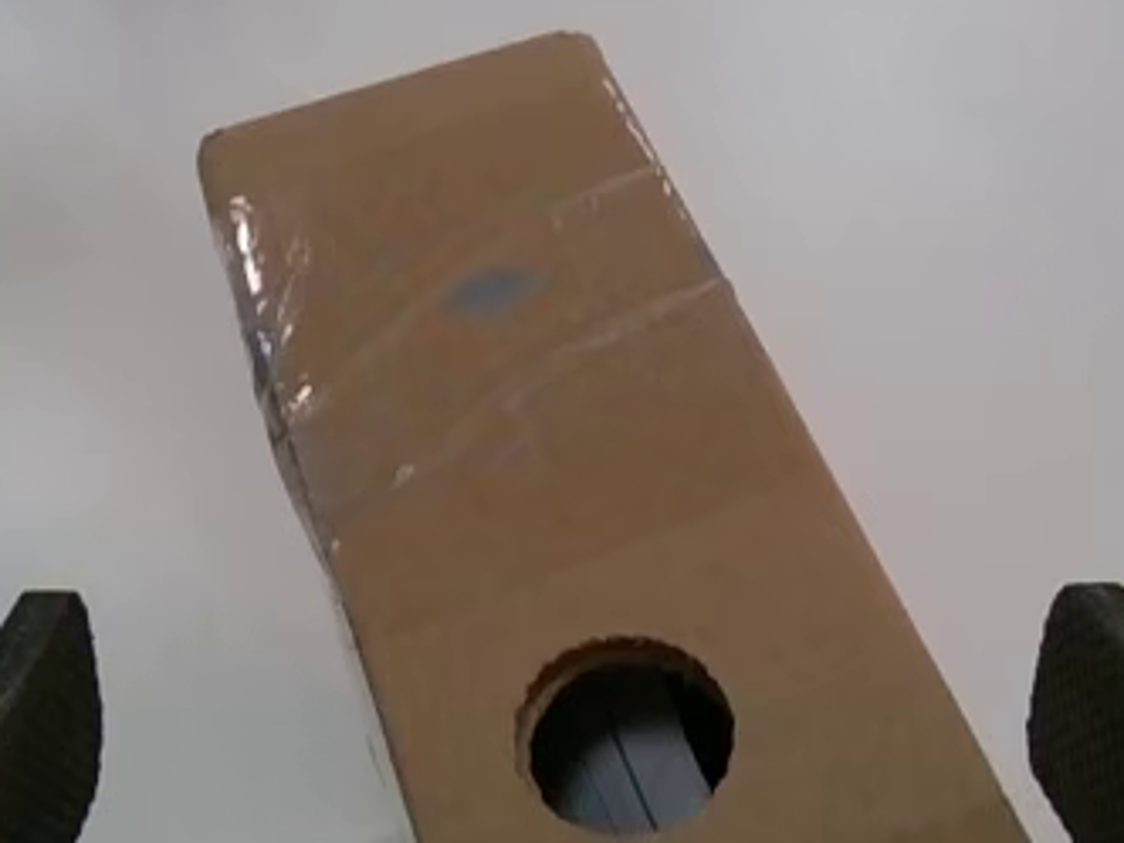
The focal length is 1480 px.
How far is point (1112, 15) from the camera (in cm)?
49.0
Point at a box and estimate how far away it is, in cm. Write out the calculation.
Pixel: (628, 512)
Opposite edges: (390, 753), (894, 595)
Size in pixels = √((894 - 390)² + (753 - 595)²) = 528 px
Actual size ≈ 5.0 cm
Distance = focal length × actual size / size in pixels = 1480 × 5.0 / 528 = 14.0 cm
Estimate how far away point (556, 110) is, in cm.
17.2
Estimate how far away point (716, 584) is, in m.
0.142
